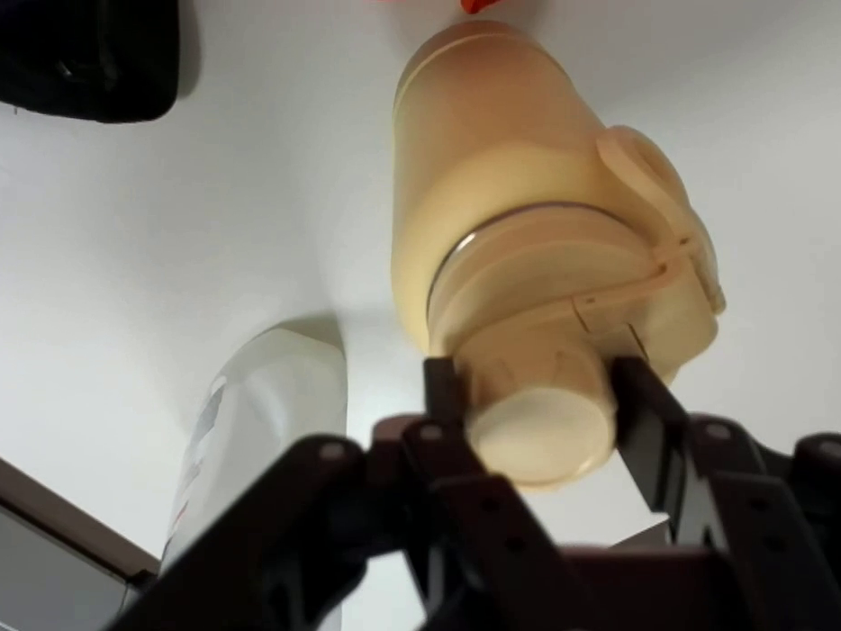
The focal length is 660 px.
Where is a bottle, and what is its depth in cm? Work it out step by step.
Location: (491, 154)
Opposite edges: (400, 319), (669, 162)
Size in pixels = √((669 - 400)² + (319 - 162)²) = 311 px
True size ≈ 9.2 cm
Depth = focal length × true size / size in pixels = 660 × 9.2 / 311 = 19.5 cm
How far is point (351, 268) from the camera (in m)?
0.463
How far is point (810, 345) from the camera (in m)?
0.551
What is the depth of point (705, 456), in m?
0.117
